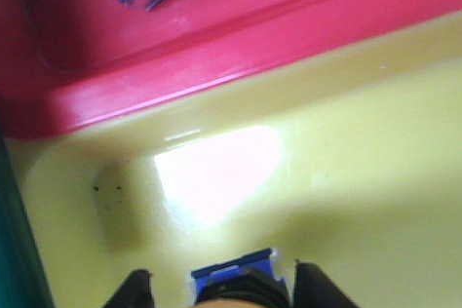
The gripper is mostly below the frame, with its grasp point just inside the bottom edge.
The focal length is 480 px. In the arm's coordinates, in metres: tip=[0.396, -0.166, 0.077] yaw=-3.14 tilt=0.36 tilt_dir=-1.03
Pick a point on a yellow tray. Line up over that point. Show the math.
Yellow tray: pixel (375, 158)
Going straight down, the gripper lands at: (232, 305)
Offset right in the picture ≈ 0.039 m
Offset up in the picture ≈ 0.034 m
Picture right, in the arm's axes = (cos(yaw), sin(yaw)) = (cos(-3.14), sin(-3.14)) = (-1.000, -0.002)
Picture up, in the arm's axes = (-sin(yaw), cos(yaw)) = (0.002, -1.000)
Move = offset right · picture right + offset up · picture up = 0.039 · (-1.000, -0.002) + 0.034 · (0.002, -1.000) = (-0.039, -0.034) m
New position = tip + move = (0.396, -0.166) + (-0.039, -0.034) = (0.357, -0.200) m
Distance to move = √((-0.039)² + (-0.034)²) = 0.052 m
Already lined up (within 0.02 m)? 0.052 ≥ 0.02, so no
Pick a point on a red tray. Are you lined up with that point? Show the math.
Red tray: pixel (72, 60)
Going straight down, the gripper lands at: (232, 305)
Offset right in the picture ≈ -0.070 m
Offset up in the picture ≈ 0.073 m
Picture right, in the arm's axes = (cos(yaw), sin(yaw)) = (cos(-3.14), sin(-3.14)) = (-1.000, -0.002)
Picture up, in the arm's axes = (-sin(yaw), cos(yaw)) = (0.002, -1.000)
Move = offset right · picture right + offset up · picture up = -0.070 · (-1.000, -0.002) + 0.073 · (0.002, -1.000) = (0.070, -0.073) m
New position = tip + move = (0.396, -0.166) + (0.070, -0.073) = (0.466, -0.239) m
Distance to move = √(0.070² + (-0.073)²) = 0.101 m
Lined up (within 0.02 m)? 0.101 ≥ 0.02, so no
